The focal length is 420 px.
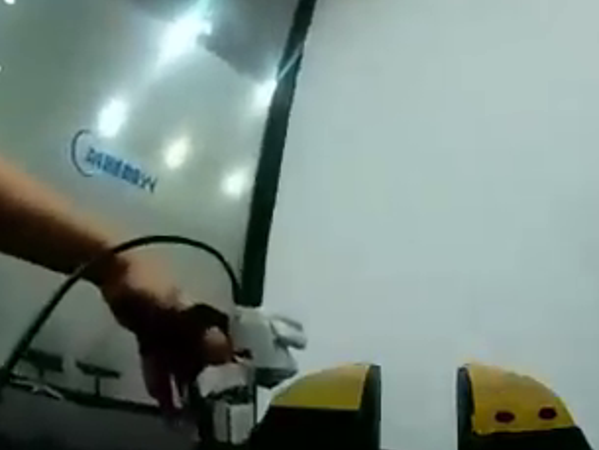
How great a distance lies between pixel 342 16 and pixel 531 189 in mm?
925

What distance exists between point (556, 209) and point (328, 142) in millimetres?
640

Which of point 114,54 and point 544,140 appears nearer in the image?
point 544,140

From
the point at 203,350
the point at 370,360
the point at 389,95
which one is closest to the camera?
the point at 203,350

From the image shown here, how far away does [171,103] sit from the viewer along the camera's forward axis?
1.06 metres

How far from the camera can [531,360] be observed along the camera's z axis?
546mm

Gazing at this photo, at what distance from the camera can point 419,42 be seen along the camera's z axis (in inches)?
36.49

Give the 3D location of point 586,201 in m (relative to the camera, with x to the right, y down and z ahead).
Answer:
(0.440, -0.028, 0.533)

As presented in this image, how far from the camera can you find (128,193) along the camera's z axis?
0.95m

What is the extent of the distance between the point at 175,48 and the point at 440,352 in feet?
3.37

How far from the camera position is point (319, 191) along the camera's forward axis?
1055 millimetres

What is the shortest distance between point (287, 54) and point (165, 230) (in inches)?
30.06

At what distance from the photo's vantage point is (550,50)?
63.7 cm

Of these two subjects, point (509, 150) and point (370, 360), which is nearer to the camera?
point (509, 150)

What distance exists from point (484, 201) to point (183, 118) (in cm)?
79.9

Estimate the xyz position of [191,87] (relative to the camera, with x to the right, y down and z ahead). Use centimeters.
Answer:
(-32.3, -36.9, 110.9)

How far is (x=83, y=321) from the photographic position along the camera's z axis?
0.82m

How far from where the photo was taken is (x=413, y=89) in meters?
0.89

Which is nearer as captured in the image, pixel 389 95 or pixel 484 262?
pixel 484 262

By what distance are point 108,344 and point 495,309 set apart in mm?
807

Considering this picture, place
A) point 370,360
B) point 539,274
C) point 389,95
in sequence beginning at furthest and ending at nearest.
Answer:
point 389,95 > point 370,360 > point 539,274

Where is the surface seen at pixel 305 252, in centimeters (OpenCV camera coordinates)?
(1.3, 6.7, 103.0)

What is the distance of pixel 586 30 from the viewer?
0.58 metres
